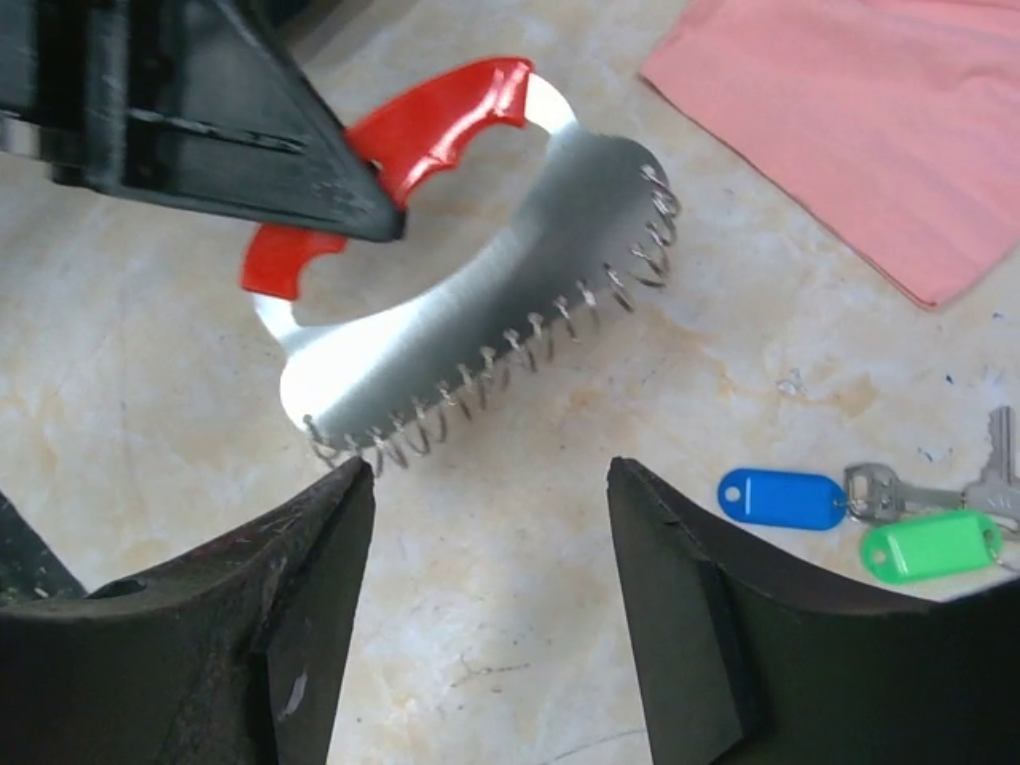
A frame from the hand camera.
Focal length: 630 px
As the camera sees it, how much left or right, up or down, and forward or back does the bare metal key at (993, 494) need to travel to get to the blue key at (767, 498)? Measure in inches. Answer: 3.3 in to the left, then 0.1 in down, then 0.4 in forward.
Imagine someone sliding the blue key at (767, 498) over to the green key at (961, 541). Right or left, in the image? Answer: Right.
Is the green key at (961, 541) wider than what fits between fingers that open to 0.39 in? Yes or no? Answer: Yes.
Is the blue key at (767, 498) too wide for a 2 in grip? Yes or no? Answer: No.
